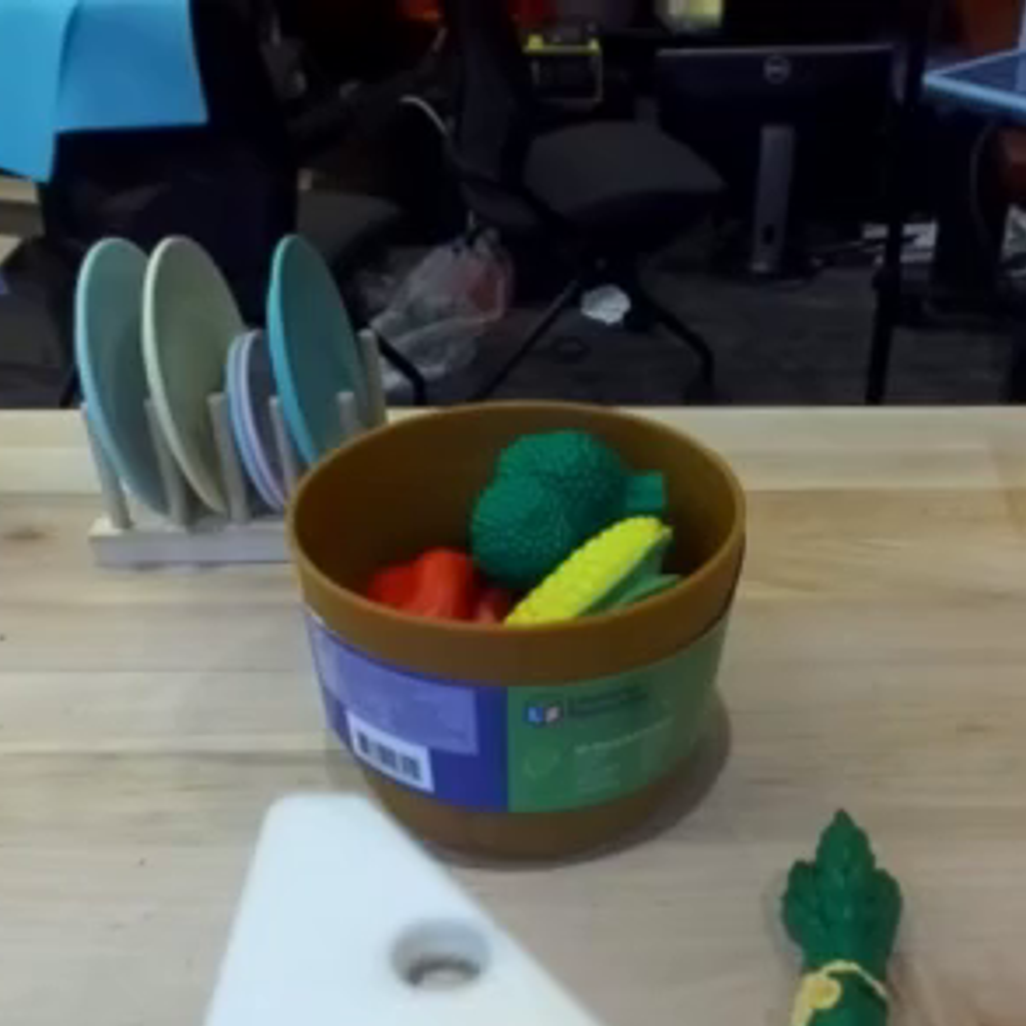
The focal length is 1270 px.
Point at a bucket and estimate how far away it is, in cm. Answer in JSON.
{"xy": [523, 730], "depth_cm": 35.8}
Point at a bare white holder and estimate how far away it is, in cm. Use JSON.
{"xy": [211, 537], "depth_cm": 53.6}
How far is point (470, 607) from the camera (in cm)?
40.9
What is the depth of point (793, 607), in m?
0.52
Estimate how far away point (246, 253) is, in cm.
193.6
